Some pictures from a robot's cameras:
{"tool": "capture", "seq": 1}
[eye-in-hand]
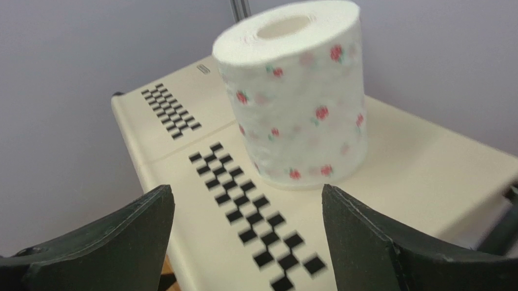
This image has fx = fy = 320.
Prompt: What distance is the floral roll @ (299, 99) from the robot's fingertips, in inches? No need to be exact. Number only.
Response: 4

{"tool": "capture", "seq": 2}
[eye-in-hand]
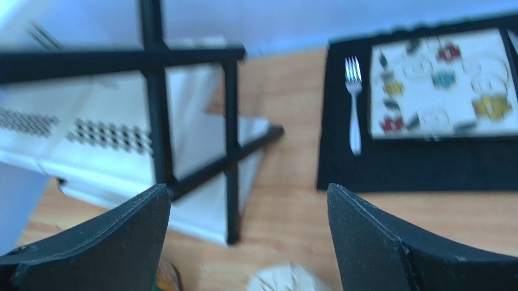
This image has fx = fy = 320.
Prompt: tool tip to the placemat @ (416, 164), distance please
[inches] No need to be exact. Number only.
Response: 17

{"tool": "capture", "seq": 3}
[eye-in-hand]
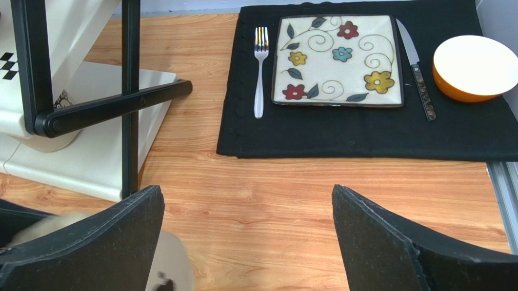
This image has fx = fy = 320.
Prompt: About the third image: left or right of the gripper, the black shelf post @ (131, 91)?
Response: left

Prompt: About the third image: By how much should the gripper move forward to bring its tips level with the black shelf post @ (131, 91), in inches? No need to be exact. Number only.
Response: 10

